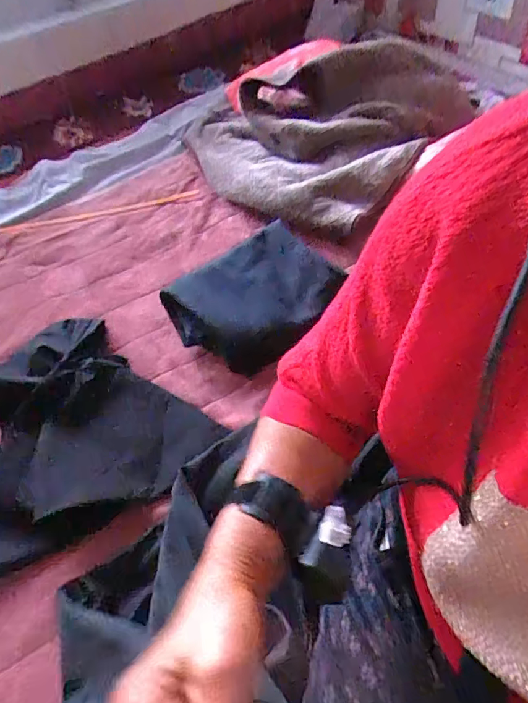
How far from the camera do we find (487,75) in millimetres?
1228

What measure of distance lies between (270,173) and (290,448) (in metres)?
0.799

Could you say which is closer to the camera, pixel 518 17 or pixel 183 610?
pixel 183 610

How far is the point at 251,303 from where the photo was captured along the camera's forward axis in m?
0.837

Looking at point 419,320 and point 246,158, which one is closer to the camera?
point 419,320

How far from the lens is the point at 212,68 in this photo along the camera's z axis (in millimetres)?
1195

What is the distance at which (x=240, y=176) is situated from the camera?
1031mm

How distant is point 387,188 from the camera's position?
36.08 inches

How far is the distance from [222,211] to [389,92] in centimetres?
46.0

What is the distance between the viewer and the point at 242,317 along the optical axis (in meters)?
0.837

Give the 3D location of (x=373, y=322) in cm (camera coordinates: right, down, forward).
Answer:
(6.9, -1.8, 28.9)

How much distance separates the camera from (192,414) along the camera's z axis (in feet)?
2.437

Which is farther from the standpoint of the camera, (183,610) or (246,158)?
(246,158)

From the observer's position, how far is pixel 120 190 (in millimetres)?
1124

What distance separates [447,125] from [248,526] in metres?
1.295

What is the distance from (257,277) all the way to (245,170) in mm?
317

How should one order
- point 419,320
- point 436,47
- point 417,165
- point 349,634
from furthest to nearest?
point 436,47
point 417,165
point 349,634
point 419,320

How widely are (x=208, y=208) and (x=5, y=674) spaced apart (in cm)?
90.5

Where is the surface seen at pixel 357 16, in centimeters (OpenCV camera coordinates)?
(34.2, -122.3, 167.2)

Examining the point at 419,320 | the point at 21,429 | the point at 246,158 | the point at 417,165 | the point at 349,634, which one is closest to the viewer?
the point at 419,320

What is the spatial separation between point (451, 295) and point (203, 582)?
0.687 ft

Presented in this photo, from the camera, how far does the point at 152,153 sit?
121.8 centimetres

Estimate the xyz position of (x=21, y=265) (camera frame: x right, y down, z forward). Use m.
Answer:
(-0.538, -0.192, 1.018)
